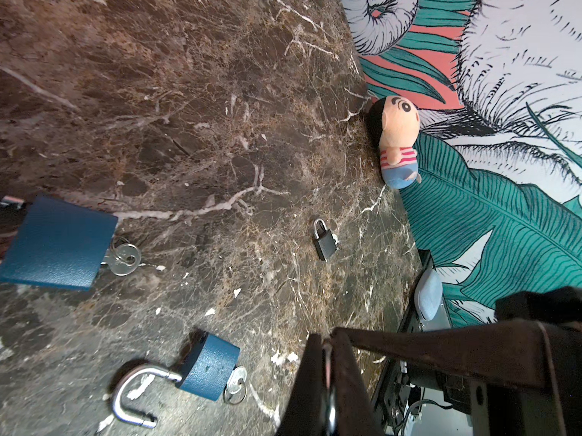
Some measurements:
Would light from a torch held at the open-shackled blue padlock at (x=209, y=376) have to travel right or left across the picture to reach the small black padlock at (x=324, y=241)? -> right
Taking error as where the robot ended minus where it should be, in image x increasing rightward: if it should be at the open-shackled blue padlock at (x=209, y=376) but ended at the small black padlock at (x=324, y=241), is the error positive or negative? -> positive
